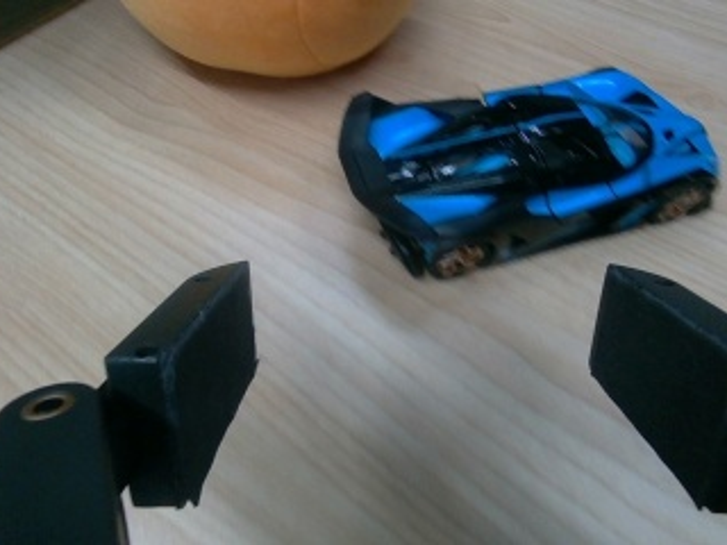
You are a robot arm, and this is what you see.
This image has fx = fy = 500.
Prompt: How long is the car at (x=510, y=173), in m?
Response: around 0.134 metres

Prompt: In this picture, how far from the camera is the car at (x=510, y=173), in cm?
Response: around 16.8 centimetres

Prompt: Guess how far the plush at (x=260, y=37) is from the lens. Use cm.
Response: around 19.7 centimetres

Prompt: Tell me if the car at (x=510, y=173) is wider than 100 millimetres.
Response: no

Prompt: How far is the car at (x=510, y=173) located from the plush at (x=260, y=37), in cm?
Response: around 11.4 centimetres

